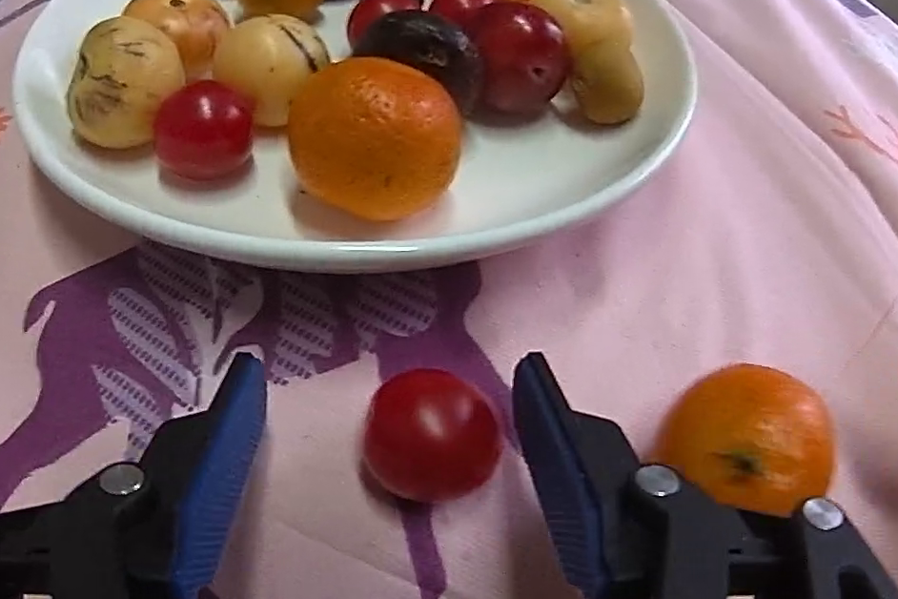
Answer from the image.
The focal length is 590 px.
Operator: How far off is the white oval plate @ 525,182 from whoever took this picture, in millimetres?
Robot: 181 millimetres.
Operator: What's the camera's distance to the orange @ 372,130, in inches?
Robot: 5.4 inches.
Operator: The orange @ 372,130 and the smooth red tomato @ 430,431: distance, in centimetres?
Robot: 7.0 centimetres.
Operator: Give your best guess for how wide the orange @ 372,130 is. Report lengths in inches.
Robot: 1.8 inches.
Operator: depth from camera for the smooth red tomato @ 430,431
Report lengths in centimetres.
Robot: 11.1 centimetres.
